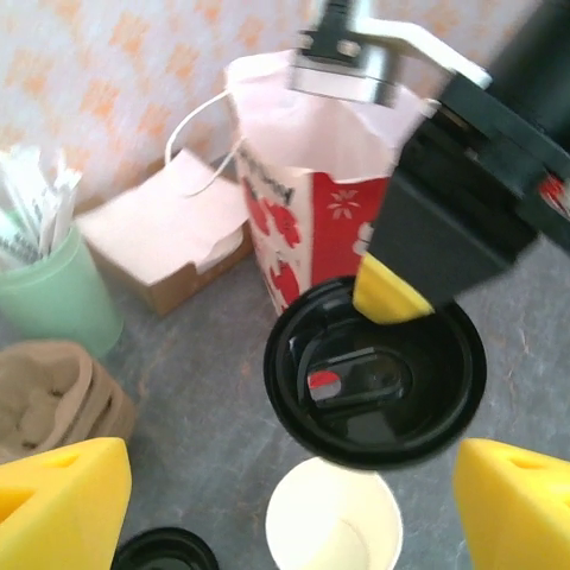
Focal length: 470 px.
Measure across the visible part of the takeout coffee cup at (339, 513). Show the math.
Real span ~ 8.9 cm
Edges: (266, 513), (400, 513)
Apparent span = 400 - 266 = 134 px
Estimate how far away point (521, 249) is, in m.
0.17
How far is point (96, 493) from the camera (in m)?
0.08
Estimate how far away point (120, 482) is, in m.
0.09
